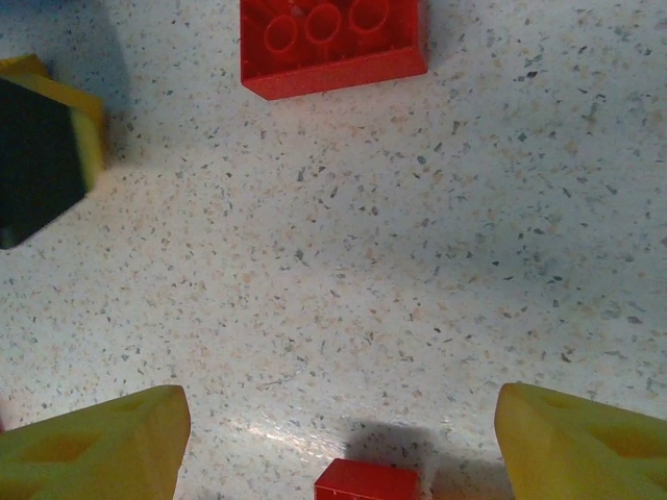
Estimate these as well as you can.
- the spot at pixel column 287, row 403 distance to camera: 17 centimetres
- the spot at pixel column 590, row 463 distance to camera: 6 centimetres
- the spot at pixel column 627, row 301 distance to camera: 12 centimetres
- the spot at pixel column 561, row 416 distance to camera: 7 centimetres
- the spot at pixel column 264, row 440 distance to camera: 17 centimetres
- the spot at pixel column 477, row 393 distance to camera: 14 centimetres
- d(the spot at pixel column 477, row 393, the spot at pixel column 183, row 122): 17 centimetres
